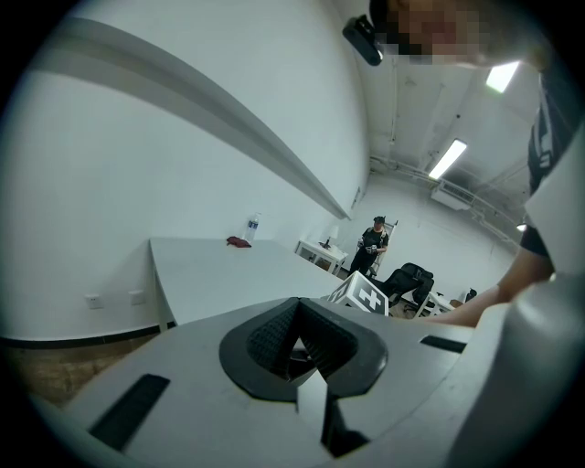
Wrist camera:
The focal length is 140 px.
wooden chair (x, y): Not in this picture
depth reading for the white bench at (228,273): 516 mm
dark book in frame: No
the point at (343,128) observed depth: 1110 mm
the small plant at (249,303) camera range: Not in the image
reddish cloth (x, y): (239,240)
